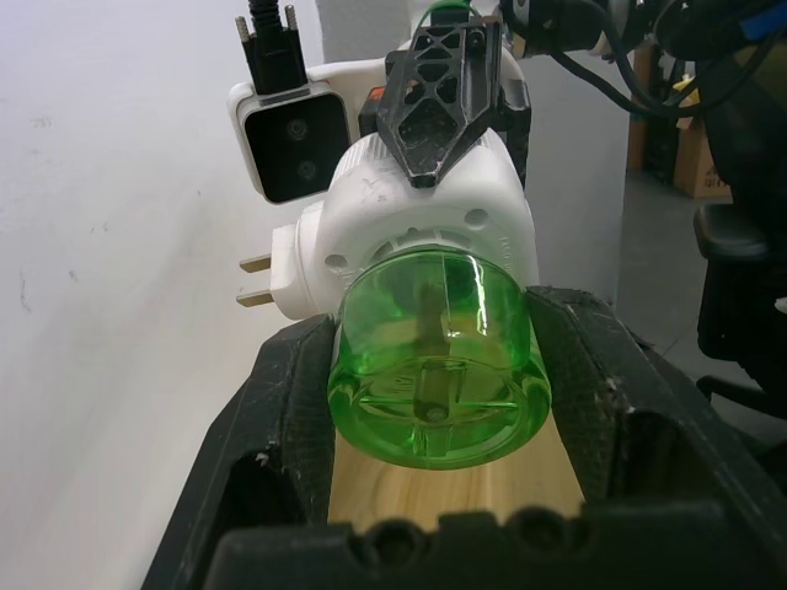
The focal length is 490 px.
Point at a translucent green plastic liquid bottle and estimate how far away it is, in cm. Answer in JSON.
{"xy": [438, 386], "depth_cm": 8.9}
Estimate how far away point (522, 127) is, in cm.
15.2
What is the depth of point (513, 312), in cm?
9.7
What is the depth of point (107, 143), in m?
0.262
